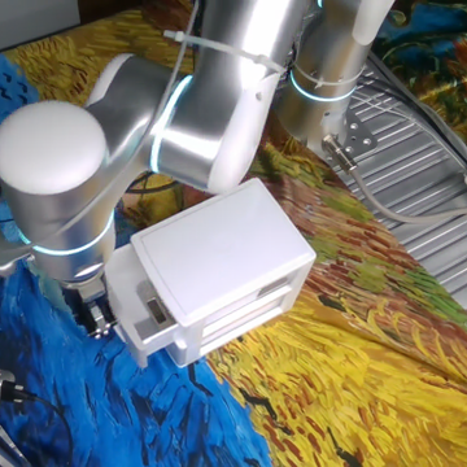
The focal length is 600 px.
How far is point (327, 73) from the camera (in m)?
1.039
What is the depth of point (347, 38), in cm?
96.9
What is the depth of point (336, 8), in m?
0.930
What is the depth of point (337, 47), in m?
0.989
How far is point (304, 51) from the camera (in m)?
1.045
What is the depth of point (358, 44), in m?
0.981
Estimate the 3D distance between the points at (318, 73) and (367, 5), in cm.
16.9
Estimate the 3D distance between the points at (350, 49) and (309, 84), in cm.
10.8
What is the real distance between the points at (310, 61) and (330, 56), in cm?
4.1
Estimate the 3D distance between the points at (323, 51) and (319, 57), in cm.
1.5
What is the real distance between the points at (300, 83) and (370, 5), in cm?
22.4
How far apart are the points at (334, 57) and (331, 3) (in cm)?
10.4
